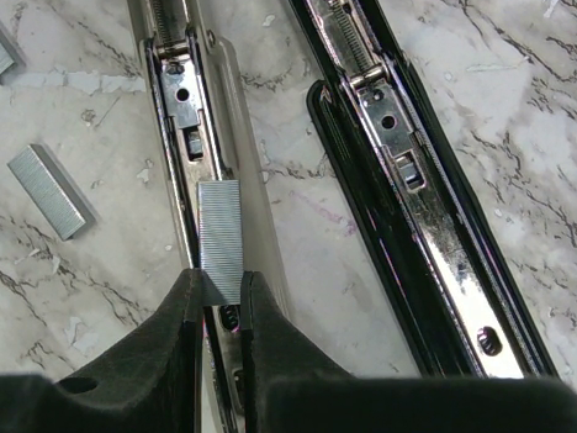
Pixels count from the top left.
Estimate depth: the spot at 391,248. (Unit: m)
0.173 metres
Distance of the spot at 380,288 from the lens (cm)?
19.2 centimetres
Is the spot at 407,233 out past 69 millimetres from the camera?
yes
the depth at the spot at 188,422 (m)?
0.085 metres
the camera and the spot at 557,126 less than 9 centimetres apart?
no
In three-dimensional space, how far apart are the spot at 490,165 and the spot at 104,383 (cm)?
15.3 centimetres
